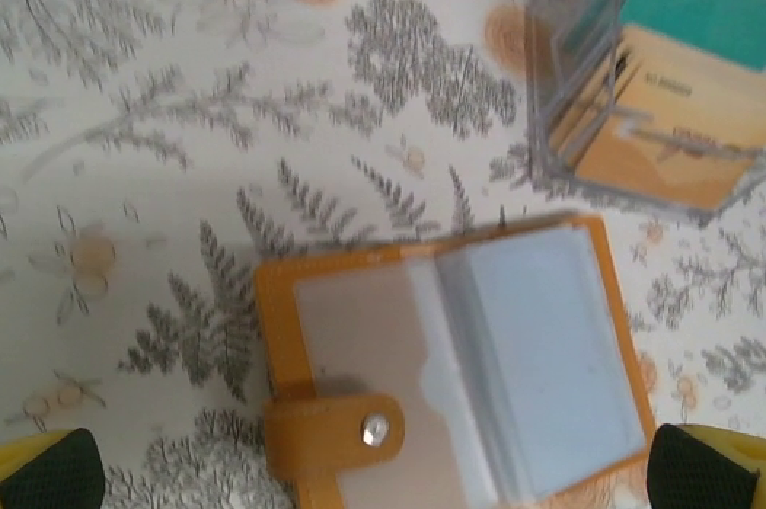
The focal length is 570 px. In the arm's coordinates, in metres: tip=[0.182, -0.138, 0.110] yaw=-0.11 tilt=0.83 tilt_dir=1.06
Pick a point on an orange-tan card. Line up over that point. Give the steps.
Orange-tan card: pixel (688, 117)
Where the gripper would land: (268, 441)
Offset right in the picture ≈ 0.170 m
Offset up in the picture ≈ 0.126 m
Picture right, in the arm's axes = (cos(yaw), sin(yaw)) = (cos(-0.11), sin(-0.11)) = (0.994, -0.110)
Picture up, in the arm's axes = (-sin(yaw), cos(yaw)) = (0.110, 0.994)
Move = offset right · picture right + offset up · picture up = 0.170 · (0.994, -0.110) + 0.126 · (0.110, 0.994) = (0.183, 0.107) m
Target = tip + move = (0.182, -0.138) + (0.183, 0.107) = (0.365, -0.031) m
Length of the move = √(0.183² + 0.107²) = 0.212 m
Already lined up (within 0.02 m)? 0.212 ≥ 0.02, so no
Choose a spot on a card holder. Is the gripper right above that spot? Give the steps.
Card holder: pixel (455, 391)
Where the gripper would land: (268, 441)
Offset right in the picture ≈ 0.069 m
Offset up in the picture ≈ 0.015 m
Picture right, in the arm's axes = (cos(yaw), sin(yaw)) = (cos(-0.11), sin(-0.11)) = (0.994, -0.110)
Picture up, in the arm's axes = (-sin(yaw), cos(yaw)) = (0.110, 0.994)
Move = offset right · picture right + offset up · picture up = 0.069 · (0.994, -0.110) + 0.015 · (0.110, 0.994) = (0.070, 0.007) m
Target = tip + move = (0.182, -0.138) + (0.070, 0.007) = (0.252, -0.131) m
Length of the move = √(0.070² + 0.007²) = 0.070 m
Lined up (within 0.02 m)? 0.070 ≥ 0.02, so no
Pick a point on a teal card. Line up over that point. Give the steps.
Teal card: pixel (699, 6)
Where the gripper would land: (268, 441)
Offset right in the picture ≈ 0.166 m
Offset up in the picture ≈ 0.167 m
Picture right, in the arm's axes = (cos(yaw), sin(yaw)) = (cos(-0.11), sin(-0.11)) = (0.994, -0.110)
Picture up, in the arm's axes = (-sin(yaw), cos(yaw)) = (0.110, 0.994)
Move = offset right · picture right + offset up · picture up = 0.166 · (0.994, -0.110) + 0.167 · (0.110, 0.994) = (0.183, 0.148) m
Target = tip + move = (0.182, -0.138) + (0.183, 0.148) = (0.365, 0.010) m
Length of the move = √(0.183² + 0.148²) = 0.235 m
Already lined up (within 0.02 m)? 0.235 ≥ 0.02, so no
